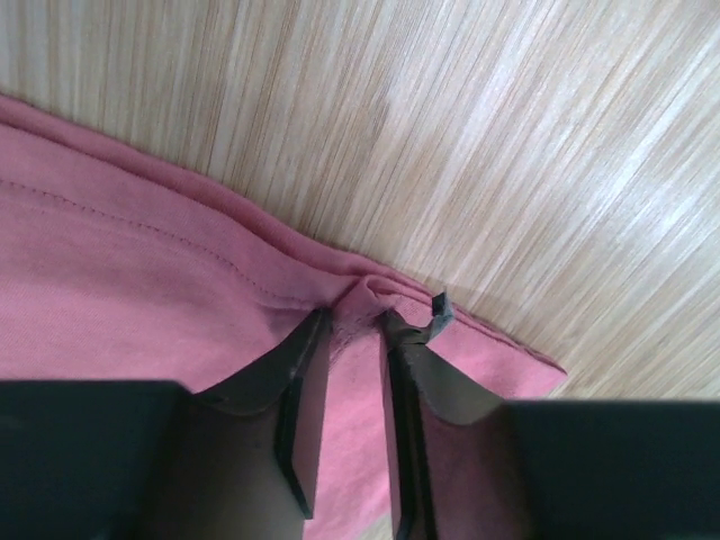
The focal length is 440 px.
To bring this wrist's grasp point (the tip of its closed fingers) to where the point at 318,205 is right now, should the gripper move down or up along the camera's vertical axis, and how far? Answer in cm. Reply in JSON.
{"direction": "up", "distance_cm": 3.7}

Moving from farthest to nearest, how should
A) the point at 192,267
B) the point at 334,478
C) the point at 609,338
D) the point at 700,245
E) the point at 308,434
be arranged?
the point at 334,478
the point at 609,338
the point at 700,245
the point at 192,267
the point at 308,434

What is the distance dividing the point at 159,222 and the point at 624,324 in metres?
0.175

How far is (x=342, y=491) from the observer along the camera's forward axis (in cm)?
21.5

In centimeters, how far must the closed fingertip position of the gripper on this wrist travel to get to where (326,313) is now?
1.0

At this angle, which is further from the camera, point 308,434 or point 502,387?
point 502,387

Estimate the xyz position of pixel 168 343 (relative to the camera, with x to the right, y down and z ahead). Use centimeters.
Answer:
(-6.6, 2.5, 14.9)

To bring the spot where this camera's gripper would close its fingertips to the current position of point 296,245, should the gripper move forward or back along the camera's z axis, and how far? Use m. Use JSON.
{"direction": "back", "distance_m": 0.018}

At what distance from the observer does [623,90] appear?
11.9cm

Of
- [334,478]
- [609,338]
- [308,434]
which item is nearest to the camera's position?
[308,434]

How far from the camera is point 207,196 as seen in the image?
0.391 ft

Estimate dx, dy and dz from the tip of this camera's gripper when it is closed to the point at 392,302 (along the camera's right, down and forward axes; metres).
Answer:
(0.013, -0.007, -0.004)

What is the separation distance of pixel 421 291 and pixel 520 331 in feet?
0.160

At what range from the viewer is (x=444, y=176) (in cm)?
12.7

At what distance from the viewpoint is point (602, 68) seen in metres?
0.114

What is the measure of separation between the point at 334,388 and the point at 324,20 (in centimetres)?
12.4

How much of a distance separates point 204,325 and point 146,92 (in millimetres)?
74

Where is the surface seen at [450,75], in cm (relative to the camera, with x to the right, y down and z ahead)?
(2.2, -4.9, 11.1)

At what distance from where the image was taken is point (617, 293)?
165mm

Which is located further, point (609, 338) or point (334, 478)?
point (334, 478)

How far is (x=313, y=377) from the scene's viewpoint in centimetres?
10.6

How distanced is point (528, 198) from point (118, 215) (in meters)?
0.118

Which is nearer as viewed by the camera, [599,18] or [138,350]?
[599,18]

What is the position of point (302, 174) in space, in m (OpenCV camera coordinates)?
(-0.016, -0.026, 0.121)

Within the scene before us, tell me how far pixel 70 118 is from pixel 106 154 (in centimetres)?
1.1

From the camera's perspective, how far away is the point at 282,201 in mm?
125

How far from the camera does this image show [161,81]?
10.3cm
